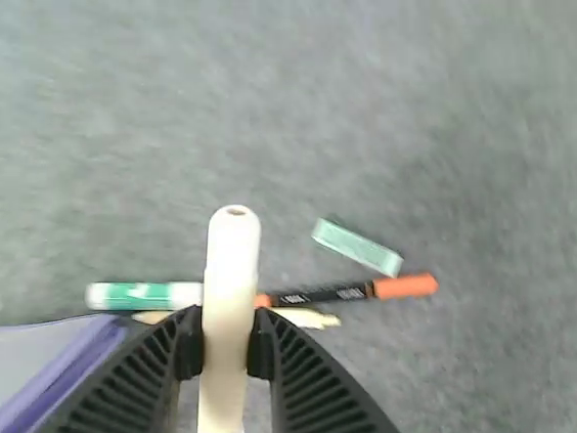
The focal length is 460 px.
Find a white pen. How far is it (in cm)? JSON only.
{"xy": [231, 257], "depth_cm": 11.6}
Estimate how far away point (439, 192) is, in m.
0.333
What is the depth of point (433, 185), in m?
0.335
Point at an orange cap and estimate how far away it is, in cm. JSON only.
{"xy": [406, 287], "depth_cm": 31.3}
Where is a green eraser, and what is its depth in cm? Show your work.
Pixel: (357, 249)
Edges: (314, 228), (400, 268)
Apparent size = sqrt((400 - 314)^2 + (268 - 228)^2) = 95 px
True size ≈ 6.6 cm
Depth = focal length * true size / apparent size = 460 * 6.6 / 95 = 32.0 cm
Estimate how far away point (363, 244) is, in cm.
32.1
